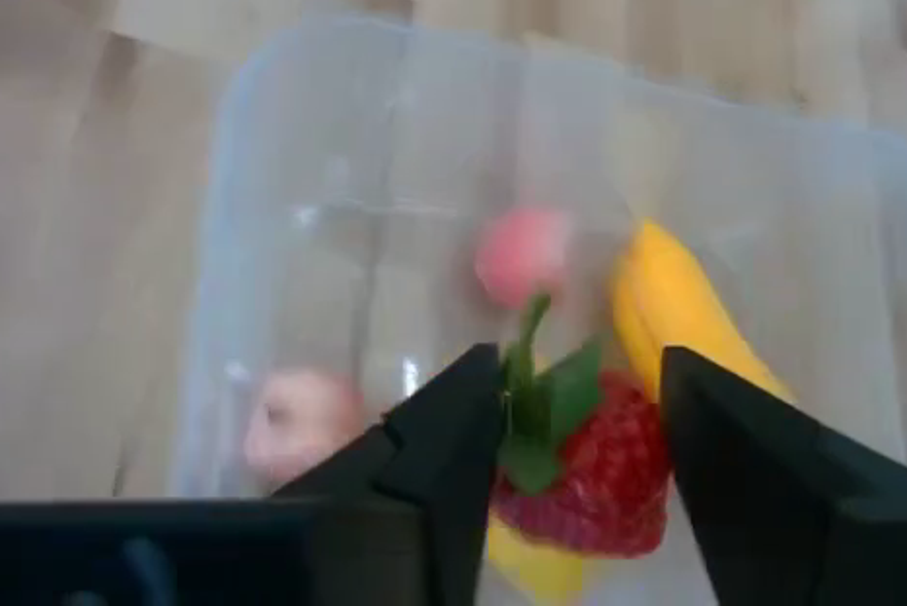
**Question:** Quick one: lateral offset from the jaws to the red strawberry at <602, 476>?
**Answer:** Right: 3 mm

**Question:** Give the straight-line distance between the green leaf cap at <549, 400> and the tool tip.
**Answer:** 8 mm

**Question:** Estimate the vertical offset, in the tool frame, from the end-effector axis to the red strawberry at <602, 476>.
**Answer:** Down: 16 mm

